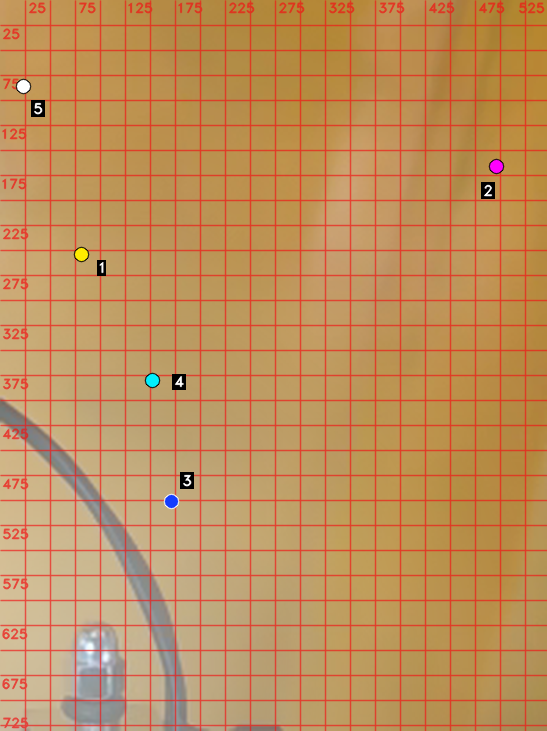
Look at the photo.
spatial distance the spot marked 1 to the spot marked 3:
5 centimeters.
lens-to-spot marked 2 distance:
19 centimeters.
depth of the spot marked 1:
20 centimeters.
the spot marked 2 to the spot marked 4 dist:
7 centimeters.
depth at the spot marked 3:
21 centimeters.
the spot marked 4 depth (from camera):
21 centimeters.
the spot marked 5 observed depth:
20 centimeters.
